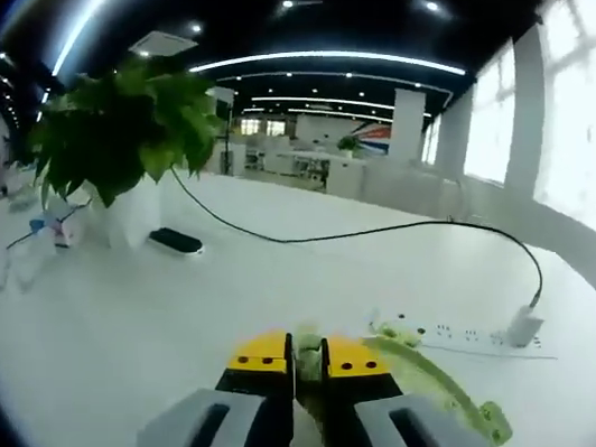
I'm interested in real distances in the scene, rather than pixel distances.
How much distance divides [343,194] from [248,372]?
2.793 m

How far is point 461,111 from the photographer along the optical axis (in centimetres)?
340.8

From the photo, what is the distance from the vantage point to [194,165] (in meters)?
0.361

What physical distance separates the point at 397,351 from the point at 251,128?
17.294 feet

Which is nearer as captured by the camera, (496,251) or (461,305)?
(461,305)

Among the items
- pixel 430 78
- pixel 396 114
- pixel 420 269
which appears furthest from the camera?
pixel 396 114

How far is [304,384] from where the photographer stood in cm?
8.3

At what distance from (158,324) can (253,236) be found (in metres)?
0.270

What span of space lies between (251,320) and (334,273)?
0.520 ft

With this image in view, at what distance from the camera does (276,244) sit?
17.07 inches

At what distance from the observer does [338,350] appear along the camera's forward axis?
0.088 m

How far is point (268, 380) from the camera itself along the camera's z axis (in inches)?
2.69

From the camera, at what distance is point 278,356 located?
0.083 m

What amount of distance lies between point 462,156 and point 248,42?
13.481ft

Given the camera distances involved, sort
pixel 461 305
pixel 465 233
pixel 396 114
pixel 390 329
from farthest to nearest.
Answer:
pixel 396 114 → pixel 465 233 → pixel 461 305 → pixel 390 329

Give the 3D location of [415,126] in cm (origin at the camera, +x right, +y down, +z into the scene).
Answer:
(243.3, -208.3, 426.2)

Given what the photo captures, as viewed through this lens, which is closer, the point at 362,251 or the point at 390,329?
the point at 390,329

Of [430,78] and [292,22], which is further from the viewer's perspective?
[430,78]

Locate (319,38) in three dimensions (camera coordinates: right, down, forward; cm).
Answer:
(26.4, -286.5, 283.7)

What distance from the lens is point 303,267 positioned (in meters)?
0.367

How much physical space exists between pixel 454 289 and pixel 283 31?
3933 mm

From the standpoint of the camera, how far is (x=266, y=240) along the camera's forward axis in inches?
17.54

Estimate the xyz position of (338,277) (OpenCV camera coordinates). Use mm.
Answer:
(61, 81, 346)
